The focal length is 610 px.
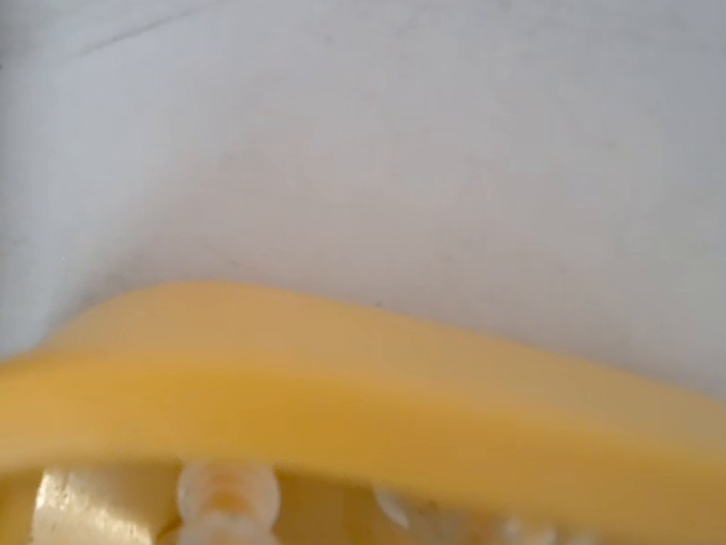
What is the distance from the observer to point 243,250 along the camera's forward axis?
0.097 meters

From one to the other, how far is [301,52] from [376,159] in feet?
0.063

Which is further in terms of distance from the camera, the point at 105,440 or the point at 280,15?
the point at 280,15

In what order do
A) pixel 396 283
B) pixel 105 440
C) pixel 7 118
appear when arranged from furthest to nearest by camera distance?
pixel 396 283, pixel 7 118, pixel 105 440

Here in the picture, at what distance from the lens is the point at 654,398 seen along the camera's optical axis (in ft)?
0.367

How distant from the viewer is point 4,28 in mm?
81

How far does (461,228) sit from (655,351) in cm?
3.7

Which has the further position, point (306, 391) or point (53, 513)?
point (53, 513)

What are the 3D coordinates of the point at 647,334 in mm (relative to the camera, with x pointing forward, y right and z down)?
(115, 42, 9)

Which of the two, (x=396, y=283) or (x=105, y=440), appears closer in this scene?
(x=105, y=440)

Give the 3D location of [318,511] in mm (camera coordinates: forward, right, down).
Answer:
(107, -8, 38)

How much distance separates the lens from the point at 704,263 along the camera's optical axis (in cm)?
11.4

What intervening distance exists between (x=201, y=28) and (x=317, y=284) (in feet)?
0.137

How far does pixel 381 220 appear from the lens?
0.101 m

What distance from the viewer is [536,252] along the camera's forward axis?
0.108 meters

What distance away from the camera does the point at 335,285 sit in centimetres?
10.2

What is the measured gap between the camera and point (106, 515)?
99 millimetres

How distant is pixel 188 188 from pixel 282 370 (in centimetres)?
6.6

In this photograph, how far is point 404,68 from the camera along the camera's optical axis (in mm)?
96

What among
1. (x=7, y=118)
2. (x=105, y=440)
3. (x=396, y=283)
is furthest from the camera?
(x=396, y=283)

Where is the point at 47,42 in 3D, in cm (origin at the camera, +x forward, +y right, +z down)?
(8.3, -4.7, -3.3)

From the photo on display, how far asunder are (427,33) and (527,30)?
0.014 m

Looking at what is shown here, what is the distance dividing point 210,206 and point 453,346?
0.139ft
